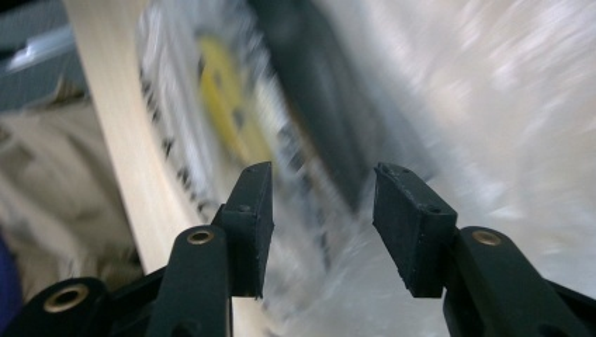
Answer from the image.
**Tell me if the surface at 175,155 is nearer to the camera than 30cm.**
yes

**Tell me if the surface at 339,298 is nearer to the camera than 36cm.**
yes

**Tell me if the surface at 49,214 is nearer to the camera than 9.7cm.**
no

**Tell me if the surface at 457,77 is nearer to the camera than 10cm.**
no

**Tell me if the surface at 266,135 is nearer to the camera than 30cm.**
yes

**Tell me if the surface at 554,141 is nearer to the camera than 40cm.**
yes

